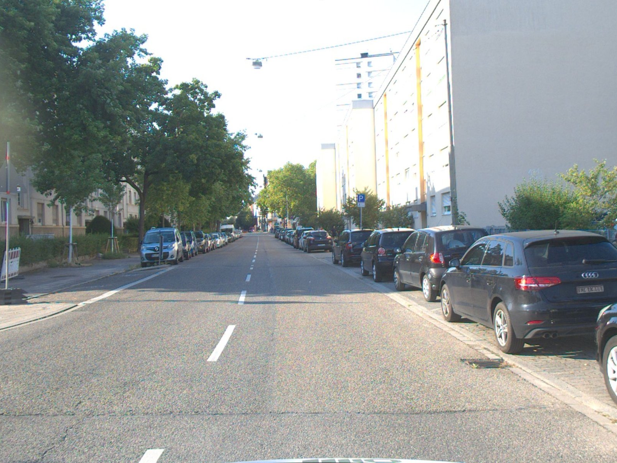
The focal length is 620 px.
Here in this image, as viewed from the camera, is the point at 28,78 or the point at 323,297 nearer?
the point at 323,297

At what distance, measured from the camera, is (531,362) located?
291 inches

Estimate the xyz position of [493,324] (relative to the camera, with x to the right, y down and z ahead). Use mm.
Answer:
(2445, 1171, 8193)

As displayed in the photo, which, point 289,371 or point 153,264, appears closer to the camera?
point 289,371

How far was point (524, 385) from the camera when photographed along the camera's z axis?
6.35 metres

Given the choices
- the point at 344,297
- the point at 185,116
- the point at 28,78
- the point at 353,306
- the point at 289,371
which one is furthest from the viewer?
the point at 185,116

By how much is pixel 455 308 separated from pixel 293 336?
273cm

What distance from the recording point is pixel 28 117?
19934 mm

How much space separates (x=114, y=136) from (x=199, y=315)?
1056cm

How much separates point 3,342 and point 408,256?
8966 millimetres

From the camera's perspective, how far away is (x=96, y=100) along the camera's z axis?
19386 mm

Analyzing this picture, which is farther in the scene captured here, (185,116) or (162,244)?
(185,116)

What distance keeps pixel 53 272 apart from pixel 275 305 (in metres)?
17.2

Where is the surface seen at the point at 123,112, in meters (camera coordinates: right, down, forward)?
(-6.01, -3.71, 20.36)

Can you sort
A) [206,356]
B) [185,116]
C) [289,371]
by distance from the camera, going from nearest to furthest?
[289,371], [206,356], [185,116]

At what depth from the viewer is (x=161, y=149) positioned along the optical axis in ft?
142

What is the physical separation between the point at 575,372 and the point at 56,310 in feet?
33.5

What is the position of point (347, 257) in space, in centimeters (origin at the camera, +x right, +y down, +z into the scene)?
(153, 99, 2457)

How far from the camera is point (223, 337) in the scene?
946 centimetres

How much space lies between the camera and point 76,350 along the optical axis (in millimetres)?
8488

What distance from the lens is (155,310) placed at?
12768 mm

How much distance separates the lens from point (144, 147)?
45562 mm

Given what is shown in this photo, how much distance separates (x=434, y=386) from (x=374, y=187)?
69.2 meters
